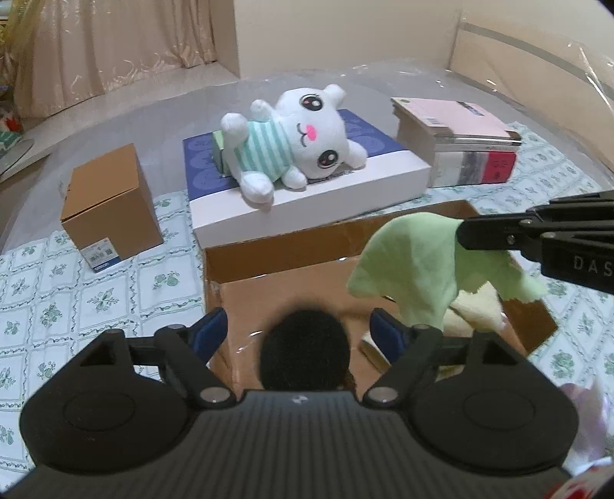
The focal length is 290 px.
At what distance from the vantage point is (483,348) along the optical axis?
0.075 metres

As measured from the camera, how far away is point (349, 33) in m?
1.001

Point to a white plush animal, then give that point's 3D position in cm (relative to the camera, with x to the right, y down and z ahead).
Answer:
[303, 142], at (0.5, -11.8, 32.3)

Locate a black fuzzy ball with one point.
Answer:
(305, 349)

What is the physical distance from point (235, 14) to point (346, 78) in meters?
0.500

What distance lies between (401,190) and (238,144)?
24.5 cm

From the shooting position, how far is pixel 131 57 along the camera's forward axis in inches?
48.23

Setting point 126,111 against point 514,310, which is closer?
point 514,310

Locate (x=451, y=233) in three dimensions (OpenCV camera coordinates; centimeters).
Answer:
(9.8, -0.6, 16.6)

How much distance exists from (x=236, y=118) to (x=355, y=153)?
0.557 ft

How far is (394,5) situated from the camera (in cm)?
94.1

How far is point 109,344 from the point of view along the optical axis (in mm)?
78

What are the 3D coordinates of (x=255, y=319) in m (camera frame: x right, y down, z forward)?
(-0.047, 0.082, 0.296)

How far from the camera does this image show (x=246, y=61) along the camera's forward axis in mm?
957

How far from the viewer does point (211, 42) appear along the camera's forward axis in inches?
51.89

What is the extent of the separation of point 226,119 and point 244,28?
898 millimetres

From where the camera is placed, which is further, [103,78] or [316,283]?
[103,78]

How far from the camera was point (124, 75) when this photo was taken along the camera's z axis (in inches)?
50.11

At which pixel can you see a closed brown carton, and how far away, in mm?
(108, 207), 300 mm

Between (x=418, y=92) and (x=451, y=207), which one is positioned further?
(x=418, y=92)

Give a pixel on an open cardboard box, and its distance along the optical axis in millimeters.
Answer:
(269,253), 311 millimeters
